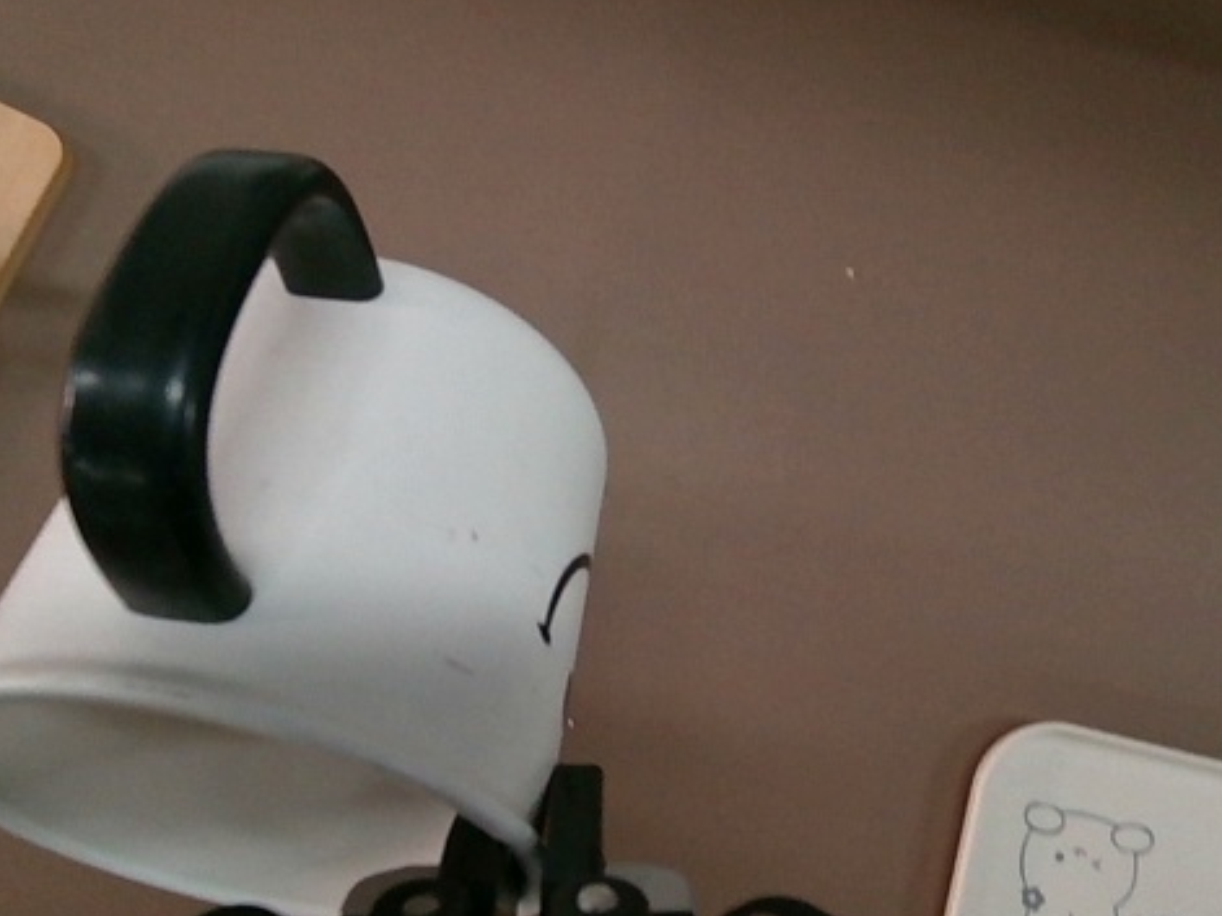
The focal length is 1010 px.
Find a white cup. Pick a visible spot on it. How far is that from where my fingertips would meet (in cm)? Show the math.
Where the fingertips would meet: pixel (537, 824), depth ≈ 16.4 cm
White cup: pixel (380, 504), depth ≈ 12.6 cm
Forward = object depth − fingertip depth = 12.6 − 16.4 = -3.8 cm
Right of the fingertips ≈ -1.7 cm
Down from the fingertips ≈ -5.5 cm
Straight-line distance = √(forward² + right² + down²) = √((-3.8)² + (-1.7)² + (-5.5)²) = 6.9 cm
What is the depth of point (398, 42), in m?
0.41
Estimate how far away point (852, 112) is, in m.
0.43
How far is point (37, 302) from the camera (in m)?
0.39
